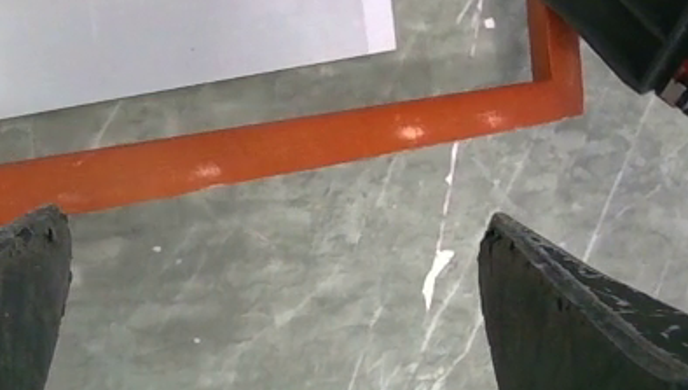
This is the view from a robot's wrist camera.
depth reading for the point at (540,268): 11 cm
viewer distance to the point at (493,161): 41 cm
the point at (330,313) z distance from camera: 36 cm
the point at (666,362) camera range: 8 cm
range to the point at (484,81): 40 cm
